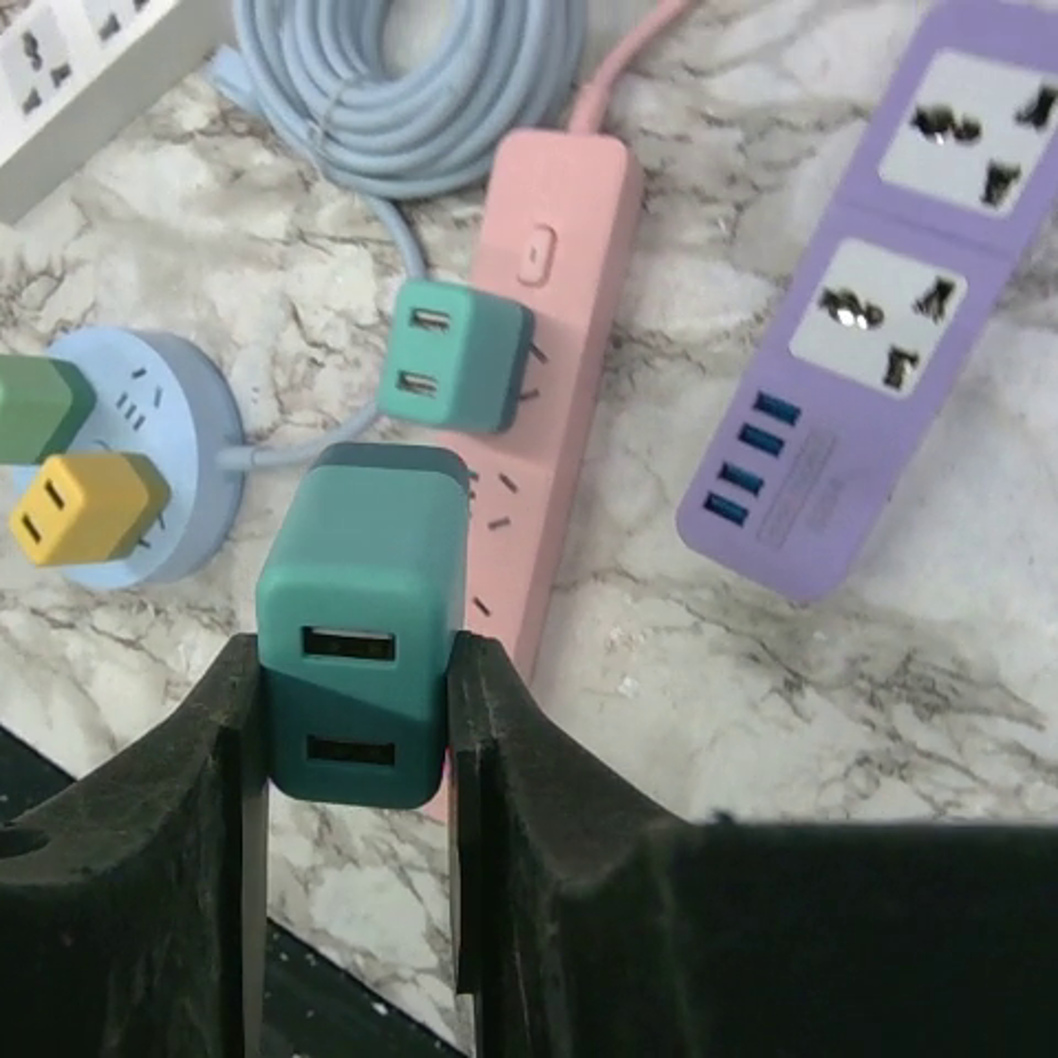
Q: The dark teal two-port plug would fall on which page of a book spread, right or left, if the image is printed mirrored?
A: right
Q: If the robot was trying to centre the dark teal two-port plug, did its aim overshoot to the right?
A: yes
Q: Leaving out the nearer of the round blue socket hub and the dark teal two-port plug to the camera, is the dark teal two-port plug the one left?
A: no
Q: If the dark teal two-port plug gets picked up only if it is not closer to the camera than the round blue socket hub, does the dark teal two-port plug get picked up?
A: no
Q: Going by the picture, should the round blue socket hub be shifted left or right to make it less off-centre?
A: right
